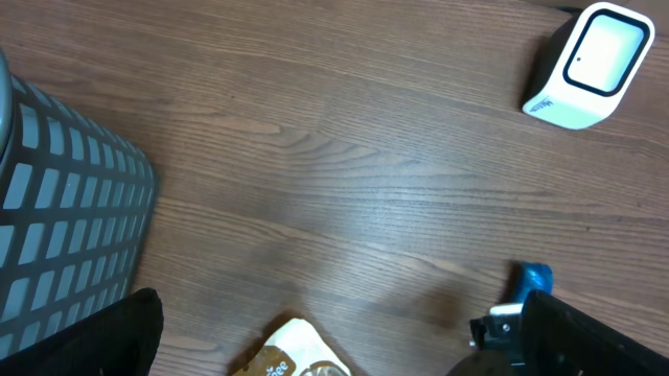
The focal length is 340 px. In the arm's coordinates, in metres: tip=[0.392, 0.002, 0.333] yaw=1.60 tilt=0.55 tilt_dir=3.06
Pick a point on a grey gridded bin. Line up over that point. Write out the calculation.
Grey gridded bin: at (77, 177)
Spot straight below the gripper: (315, 238)
Offset right in the picture ≈ -0.176 m
Offset up in the picture ≈ 0.053 m
Picture right, in the arm's axes = (cos(yaw), sin(yaw)) = (cos(1.60), sin(1.60)) = (-0.029, 1.000)
Picture up, in the arm's axes = (-sin(yaw), cos(yaw)) = (-1.000, -0.029)
Move = offset right × picture right + offset up × picture up = -0.176 × (-0.029, 1.000) + 0.053 × (-1.000, -0.029) = (-0.048, -0.178) m
Goal = tip + move = (0.392, 0.002) + (-0.048, -0.178) = (0.344, -0.176) m
Distance to move = √((-0.048)² + (-0.178)²) = 0.184 m
Lined up before moving (within 0.02 m)? 0.184 ≥ 0.02, so no
